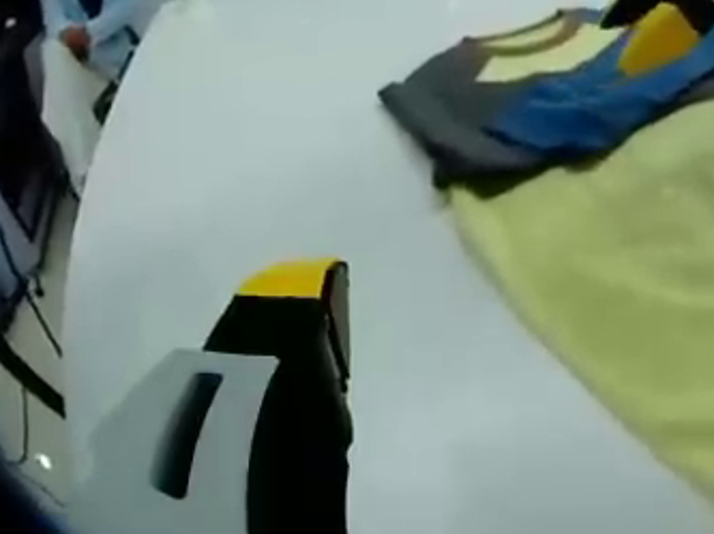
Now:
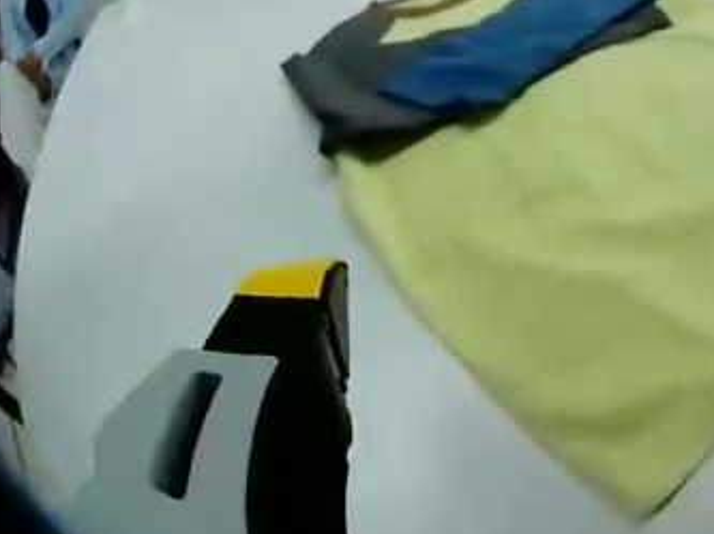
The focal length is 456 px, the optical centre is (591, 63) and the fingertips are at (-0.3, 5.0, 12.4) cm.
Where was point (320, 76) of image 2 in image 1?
[423, 107]
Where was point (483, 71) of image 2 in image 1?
[587, 119]
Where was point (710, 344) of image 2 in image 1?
out of view
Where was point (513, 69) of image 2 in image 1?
[615, 119]
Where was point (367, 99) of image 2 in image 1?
[474, 135]
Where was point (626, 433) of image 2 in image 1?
out of view
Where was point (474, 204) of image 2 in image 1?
[585, 241]
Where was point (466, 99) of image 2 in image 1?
[574, 145]
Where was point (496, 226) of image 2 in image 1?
[606, 261]
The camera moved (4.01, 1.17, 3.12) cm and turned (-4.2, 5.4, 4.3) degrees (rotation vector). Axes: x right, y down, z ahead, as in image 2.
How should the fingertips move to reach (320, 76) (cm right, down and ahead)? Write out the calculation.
Same point in image 1: (423, 107)
Lens distortion: too large to triangulate
Estimated depth ≈ 29.5 cm
Right of the camera ≈ -20.1 cm
Down from the camera ≈ 0.9 cm
Offset = (right, down, depth) - fingertips = (-20.1, 0.9, 29.5) - (-0.3, 5.0, 12.4) = (-19.8, -4.1, 17.1) cm
Would the fingertips close on that exact spot? no
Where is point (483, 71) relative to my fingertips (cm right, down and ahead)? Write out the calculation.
Same point in image 1: (587, 119)
Lens distortion: small
Corrected for the turn = (587, 119) rotated by (4.2, -5.4, -4.3) degrees = (547, 87)
Disparity in x = 547 - 483 = 64 px
Pixels from centre = 547 - 591 = -44 px
Depth = (focal length × move right - pixels from centre × move ahead) / disparity = (456 × 4.01 - (-44) × 3.12) / 64 = (1828.56 - (-137.28)) / 64 = 1965.84 / 64 = 30.7 cm
Right of the camera ≈ -7.5 cm
Down from the camera ≈ 0.6 cm
Offset = (right, down, depth) - fingertips = (-7.5, 0.6, 30.7) - (-0.3, 5.0, 12.4) = (-7.2, -4.4, 18.3) cm
Would the fingertips close on that exact spot? no
